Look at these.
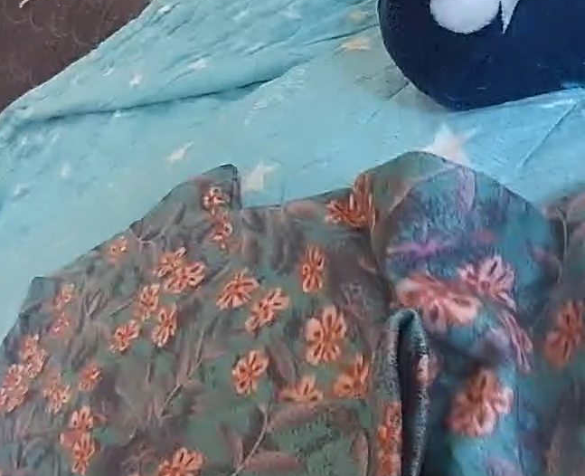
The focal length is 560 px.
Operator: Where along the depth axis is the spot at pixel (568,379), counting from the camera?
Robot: 11.1 centimetres
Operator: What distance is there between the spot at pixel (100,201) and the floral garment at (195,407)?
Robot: 29.1 centimetres
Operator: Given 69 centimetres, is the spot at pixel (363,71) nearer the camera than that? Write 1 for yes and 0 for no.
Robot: 1
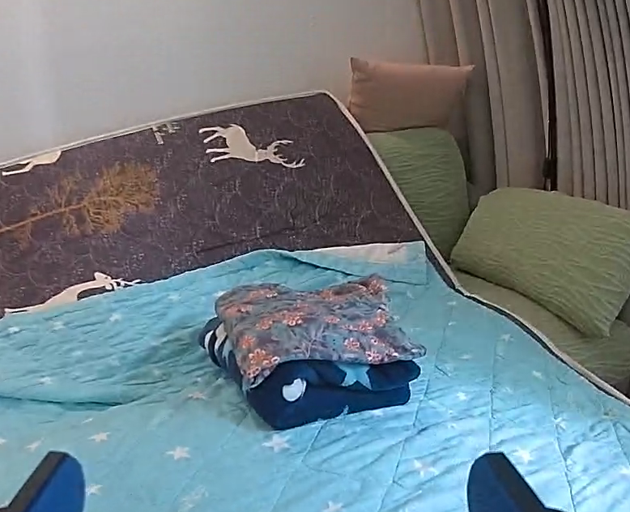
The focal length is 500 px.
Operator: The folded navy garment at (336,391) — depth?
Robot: 55.2 centimetres
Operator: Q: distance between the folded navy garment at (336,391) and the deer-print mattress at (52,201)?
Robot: 90.9 centimetres
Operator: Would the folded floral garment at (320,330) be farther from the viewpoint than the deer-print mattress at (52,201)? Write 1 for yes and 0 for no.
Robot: 0
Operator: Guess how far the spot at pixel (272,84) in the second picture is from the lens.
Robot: 145.2 centimetres
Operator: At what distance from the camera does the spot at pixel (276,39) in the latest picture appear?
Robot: 143.1 centimetres
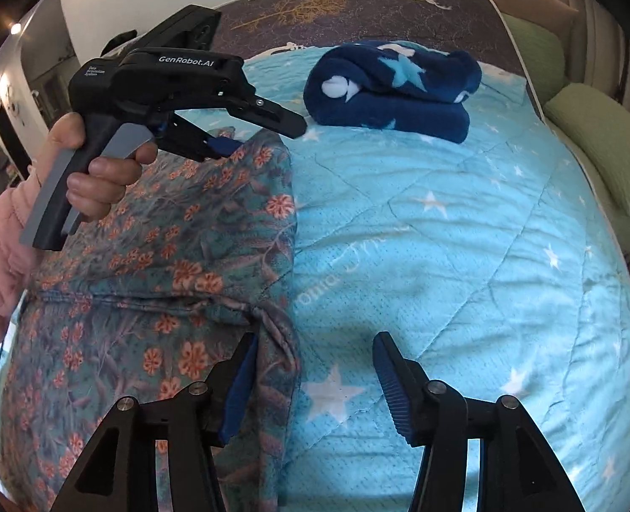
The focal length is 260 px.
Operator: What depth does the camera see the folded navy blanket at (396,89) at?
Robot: 22.8 centimetres
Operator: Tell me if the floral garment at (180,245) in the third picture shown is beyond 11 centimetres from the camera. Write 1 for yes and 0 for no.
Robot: 1
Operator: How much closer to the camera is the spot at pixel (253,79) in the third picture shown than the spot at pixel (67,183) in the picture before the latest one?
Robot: 55.1 centimetres
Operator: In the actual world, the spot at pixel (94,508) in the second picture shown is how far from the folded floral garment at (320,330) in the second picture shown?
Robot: 30.3 centimetres
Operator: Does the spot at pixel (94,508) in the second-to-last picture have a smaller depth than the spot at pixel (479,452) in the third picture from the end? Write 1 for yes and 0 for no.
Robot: 0
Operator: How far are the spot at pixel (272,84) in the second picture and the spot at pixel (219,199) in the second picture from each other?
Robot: 48.5 centimetres
